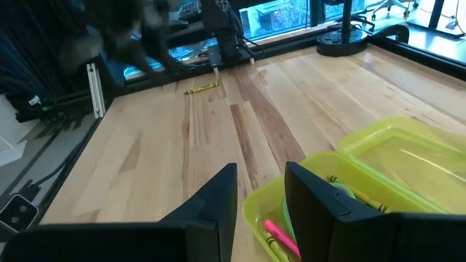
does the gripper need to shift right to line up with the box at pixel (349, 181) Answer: Yes.
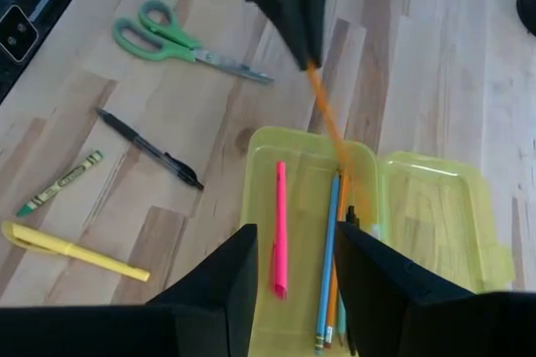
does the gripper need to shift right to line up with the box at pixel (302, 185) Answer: Yes.
